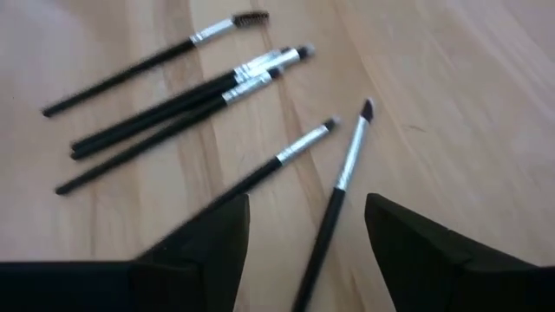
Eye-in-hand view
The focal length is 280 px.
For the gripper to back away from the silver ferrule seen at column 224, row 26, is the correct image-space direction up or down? down
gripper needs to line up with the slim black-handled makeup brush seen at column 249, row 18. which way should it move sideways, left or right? left
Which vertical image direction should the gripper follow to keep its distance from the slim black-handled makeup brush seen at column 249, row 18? down
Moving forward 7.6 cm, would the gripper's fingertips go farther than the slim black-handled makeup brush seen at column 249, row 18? nope
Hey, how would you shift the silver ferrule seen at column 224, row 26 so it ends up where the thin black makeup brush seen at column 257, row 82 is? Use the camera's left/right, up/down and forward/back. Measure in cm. 2.4 right, 4.4 down and 2.3 back
